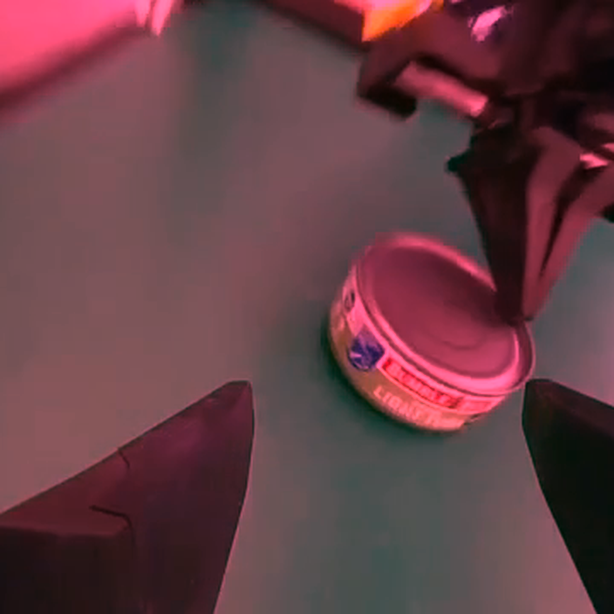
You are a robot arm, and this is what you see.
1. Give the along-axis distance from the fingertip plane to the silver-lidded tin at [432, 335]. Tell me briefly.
Looks like 10.0 centimeters.
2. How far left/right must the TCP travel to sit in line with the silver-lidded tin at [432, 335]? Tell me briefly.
From here, 2.2 centimeters to the right.
